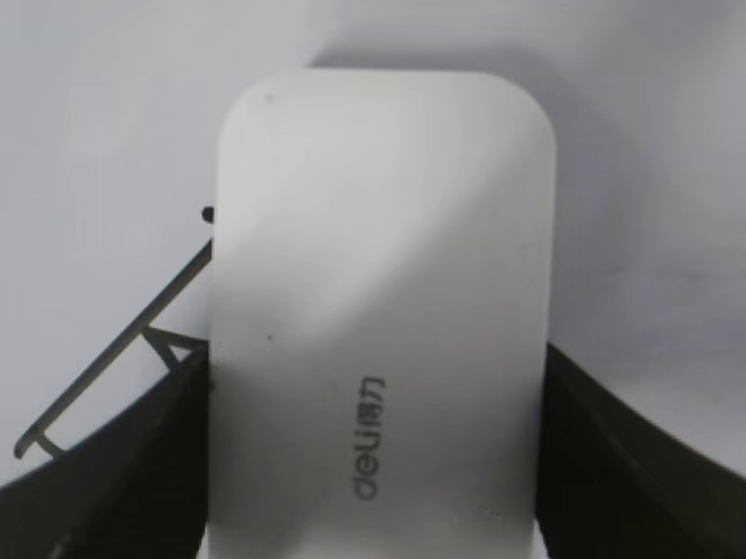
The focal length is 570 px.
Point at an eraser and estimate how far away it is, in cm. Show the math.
Pixel: (379, 315)
Opposite edges: (212, 312), (547, 320)
Apparent size = sqrt((547 - 212)**2 + (320 - 312)**2) = 335 px
Actual size ~ 5.9 cm
Depth = focal length * actual size / apparent size = 570 * 5.9 / 335 = 10.0 cm
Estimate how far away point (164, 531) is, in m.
0.082
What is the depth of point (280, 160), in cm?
10.1
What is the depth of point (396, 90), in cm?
10.0
